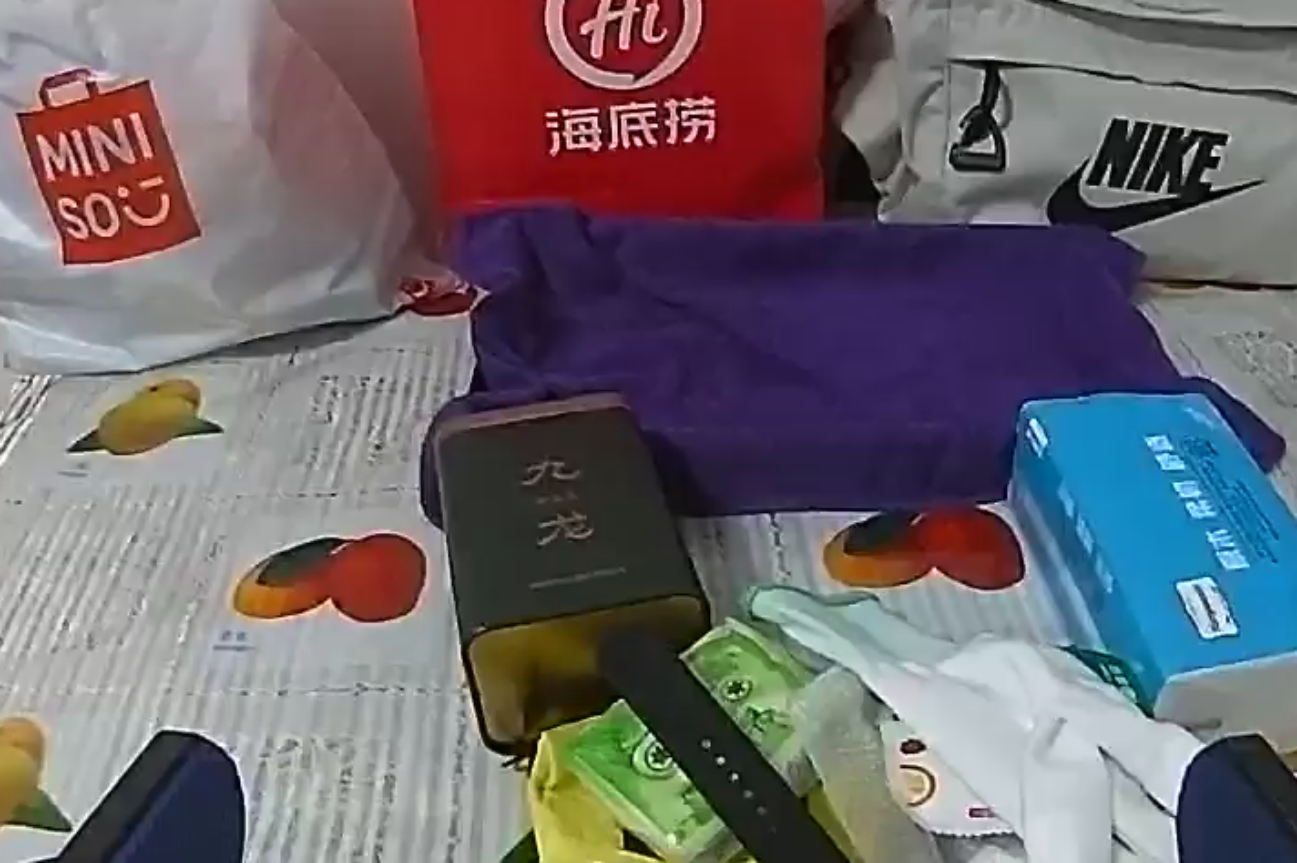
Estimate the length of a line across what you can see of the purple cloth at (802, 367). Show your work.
Physical span ≈ 34.9 cm
Edge pixels: (474, 354), (1214, 384)
Span in the image = √((1214 - 474)² + (384 - 354)²) = 741 px
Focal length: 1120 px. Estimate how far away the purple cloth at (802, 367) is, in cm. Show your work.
Distance from the camera = focal length × physical span / span in the image = 1120 × 34.9 / 741 = 52.8 cm
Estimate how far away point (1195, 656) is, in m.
0.326
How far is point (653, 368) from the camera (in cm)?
55.6
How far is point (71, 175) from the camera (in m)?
0.486
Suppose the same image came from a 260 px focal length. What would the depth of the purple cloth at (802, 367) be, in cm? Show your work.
Distance from the camera = focal length × physical span / span in the image = 260 × 34.9 / 741 = 12.2 cm
